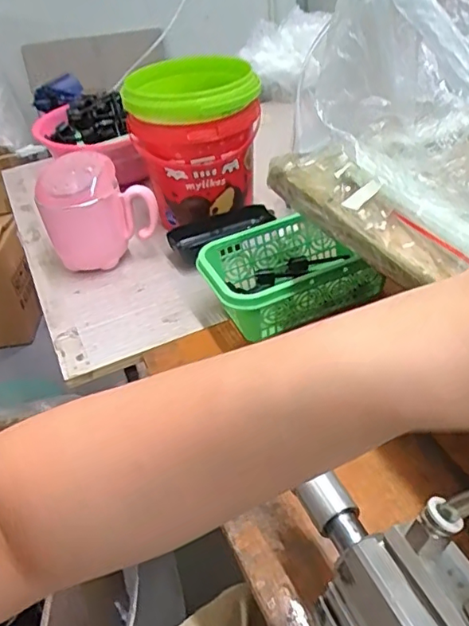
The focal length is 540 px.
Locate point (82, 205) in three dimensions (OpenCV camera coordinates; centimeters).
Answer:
(-13.8, -9.8, 49.6)

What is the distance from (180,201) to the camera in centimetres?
56.4

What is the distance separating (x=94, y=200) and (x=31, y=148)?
0.71 metres

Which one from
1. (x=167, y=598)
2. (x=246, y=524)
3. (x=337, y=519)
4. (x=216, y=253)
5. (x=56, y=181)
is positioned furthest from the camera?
(x=167, y=598)

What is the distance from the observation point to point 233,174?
1.823 feet

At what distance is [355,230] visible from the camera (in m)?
0.32

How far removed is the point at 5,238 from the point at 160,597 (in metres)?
1.10

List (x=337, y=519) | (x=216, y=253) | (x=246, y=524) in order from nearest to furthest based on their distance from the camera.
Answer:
(x=337, y=519)
(x=246, y=524)
(x=216, y=253)

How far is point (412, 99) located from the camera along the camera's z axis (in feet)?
1.09

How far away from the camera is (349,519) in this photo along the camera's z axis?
9.85 inches

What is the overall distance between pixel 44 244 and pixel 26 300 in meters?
1.01

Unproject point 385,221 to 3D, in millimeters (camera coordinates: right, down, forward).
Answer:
(87, -53, 311)

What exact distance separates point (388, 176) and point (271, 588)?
23.5 centimetres

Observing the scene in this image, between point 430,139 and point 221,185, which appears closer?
point 430,139

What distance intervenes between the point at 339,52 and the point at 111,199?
0.887 feet

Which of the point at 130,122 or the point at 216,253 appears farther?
the point at 130,122

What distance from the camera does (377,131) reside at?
1.103 feet

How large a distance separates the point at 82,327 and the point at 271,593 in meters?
0.29

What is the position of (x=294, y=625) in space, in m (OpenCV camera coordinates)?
(0.030, 0.159, 0.280)

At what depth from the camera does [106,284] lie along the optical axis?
53.7cm

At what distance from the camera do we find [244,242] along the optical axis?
47.6 cm

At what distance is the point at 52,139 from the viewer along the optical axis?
66.0 centimetres

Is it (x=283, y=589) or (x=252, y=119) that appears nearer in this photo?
(x=283, y=589)
